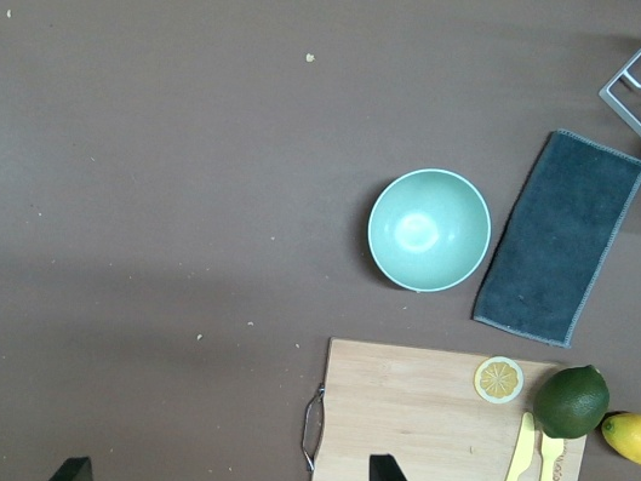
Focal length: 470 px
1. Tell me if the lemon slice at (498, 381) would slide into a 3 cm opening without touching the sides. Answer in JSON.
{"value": false}
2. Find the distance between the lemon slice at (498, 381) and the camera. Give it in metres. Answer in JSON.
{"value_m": 0.567}
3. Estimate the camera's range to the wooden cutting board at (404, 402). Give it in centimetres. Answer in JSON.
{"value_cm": 57.7}
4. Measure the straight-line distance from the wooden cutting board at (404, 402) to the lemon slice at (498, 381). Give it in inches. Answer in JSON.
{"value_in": 4.6}
